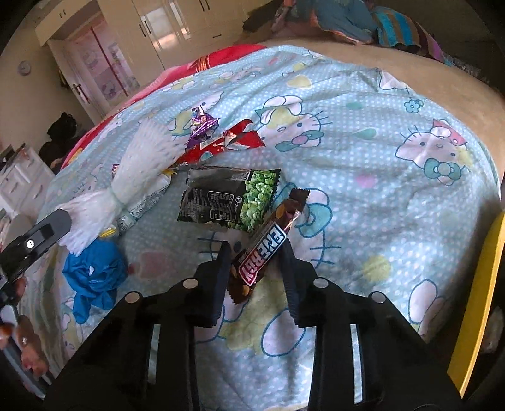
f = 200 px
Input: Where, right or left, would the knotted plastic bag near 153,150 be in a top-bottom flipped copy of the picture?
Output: Left
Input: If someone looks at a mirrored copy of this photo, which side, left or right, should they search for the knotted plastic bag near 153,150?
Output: Right
